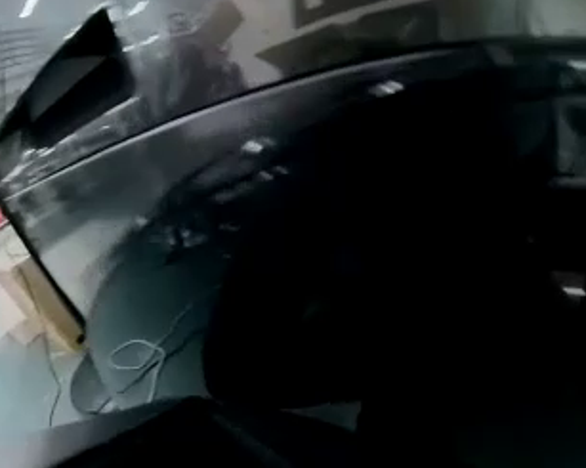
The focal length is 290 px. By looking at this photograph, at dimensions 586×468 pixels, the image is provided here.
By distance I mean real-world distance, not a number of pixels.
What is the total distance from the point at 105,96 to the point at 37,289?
1.08 m

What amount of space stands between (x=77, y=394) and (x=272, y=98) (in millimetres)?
1105

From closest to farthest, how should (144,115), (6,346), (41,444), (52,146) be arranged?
1. (41,444)
2. (144,115)
3. (52,146)
4. (6,346)

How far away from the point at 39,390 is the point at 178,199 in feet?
4.19

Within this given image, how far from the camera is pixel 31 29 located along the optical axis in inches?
2.53

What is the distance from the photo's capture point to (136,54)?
0.06 meters

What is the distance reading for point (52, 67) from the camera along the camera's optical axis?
0.236 feet

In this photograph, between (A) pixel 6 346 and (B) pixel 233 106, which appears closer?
(B) pixel 233 106

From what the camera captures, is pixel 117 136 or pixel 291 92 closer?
pixel 291 92

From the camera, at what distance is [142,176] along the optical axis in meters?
0.09

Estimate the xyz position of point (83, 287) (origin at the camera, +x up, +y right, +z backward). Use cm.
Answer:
(-3.7, -14.5, -16.3)

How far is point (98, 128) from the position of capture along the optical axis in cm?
8.3

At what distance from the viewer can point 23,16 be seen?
0.202ft

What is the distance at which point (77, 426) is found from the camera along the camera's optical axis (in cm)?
5.7

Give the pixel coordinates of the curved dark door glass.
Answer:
[438, 134]

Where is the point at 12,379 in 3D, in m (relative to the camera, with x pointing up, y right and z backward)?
(-0.644, -1.177, -0.771)

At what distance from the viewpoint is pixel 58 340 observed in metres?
0.86

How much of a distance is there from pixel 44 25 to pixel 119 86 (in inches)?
1.64
